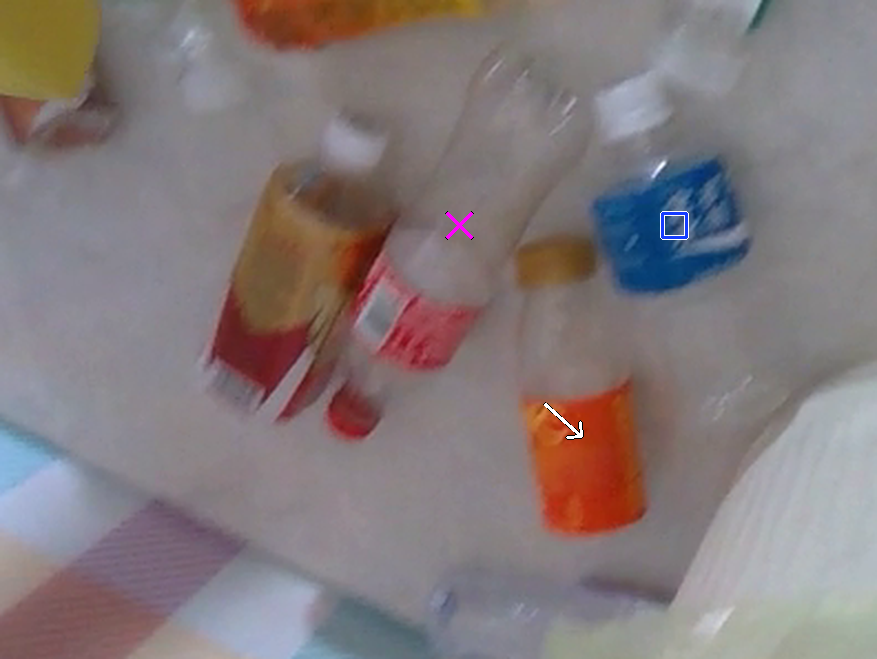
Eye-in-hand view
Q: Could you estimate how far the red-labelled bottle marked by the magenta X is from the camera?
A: It's 0.432 m away.
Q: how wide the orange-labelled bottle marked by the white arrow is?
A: Best guess: 0.054 m.
